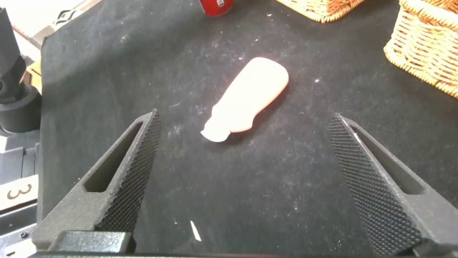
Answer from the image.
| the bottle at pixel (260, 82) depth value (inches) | 11 |
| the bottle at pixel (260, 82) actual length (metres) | 0.12 |
